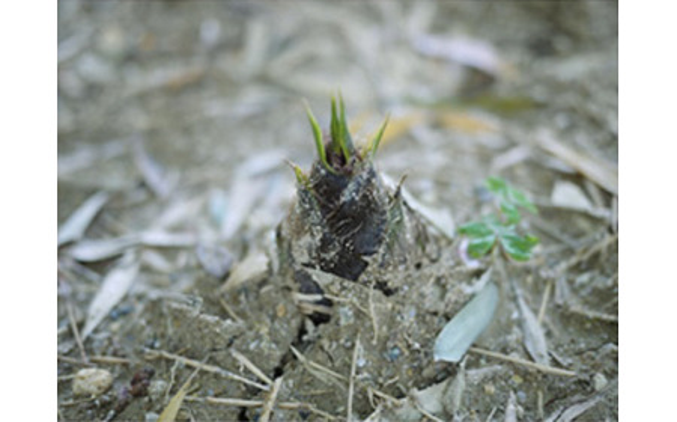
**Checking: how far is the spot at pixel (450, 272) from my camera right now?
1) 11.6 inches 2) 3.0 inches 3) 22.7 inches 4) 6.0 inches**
3) 22.7 inches

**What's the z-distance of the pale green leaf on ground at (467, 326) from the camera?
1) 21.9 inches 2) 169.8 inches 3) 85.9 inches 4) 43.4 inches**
1) 21.9 inches

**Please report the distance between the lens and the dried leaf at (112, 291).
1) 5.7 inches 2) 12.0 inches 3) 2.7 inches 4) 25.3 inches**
4) 25.3 inches

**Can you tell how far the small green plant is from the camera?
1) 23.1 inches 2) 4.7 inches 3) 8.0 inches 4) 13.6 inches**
1) 23.1 inches

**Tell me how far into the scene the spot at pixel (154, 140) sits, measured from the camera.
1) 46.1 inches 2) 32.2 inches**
2) 32.2 inches

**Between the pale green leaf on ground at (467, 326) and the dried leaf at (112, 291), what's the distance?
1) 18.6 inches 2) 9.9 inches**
2) 9.9 inches

